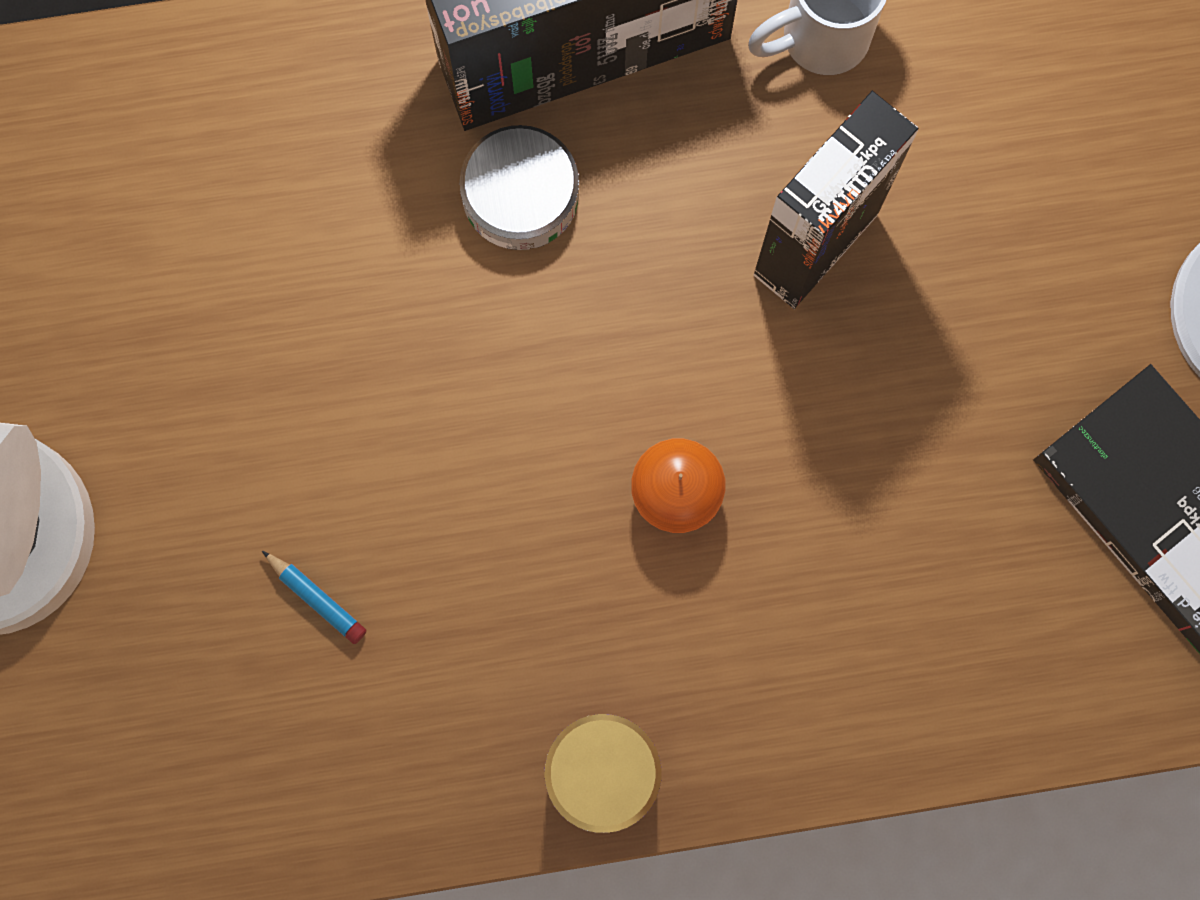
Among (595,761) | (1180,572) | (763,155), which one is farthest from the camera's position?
(763,155)

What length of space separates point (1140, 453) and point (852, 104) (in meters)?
0.33

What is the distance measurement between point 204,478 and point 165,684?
147mm

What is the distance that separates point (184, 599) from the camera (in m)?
1.31

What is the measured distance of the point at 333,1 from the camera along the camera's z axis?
4.562 feet

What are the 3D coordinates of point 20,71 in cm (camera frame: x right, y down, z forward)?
(-42.8, -27.9, 138.0)

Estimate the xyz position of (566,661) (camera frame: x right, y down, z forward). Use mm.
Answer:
(-23, 147, 1299)

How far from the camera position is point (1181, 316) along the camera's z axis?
1329mm

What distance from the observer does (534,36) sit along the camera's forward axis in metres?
1.25

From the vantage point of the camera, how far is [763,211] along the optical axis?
136.1 centimetres

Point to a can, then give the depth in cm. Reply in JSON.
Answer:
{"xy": [603, 773], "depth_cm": 117.6}

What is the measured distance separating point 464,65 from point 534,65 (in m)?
0.06

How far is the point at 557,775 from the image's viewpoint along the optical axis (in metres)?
1.18

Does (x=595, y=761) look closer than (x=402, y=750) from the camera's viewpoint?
Yes

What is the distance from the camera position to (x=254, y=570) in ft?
4.30

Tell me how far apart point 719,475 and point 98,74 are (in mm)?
549

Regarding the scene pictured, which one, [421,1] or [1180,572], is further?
[421,1]

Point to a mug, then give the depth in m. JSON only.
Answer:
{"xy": [819, 35], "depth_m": 1.318}

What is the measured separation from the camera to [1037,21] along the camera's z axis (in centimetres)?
138.9
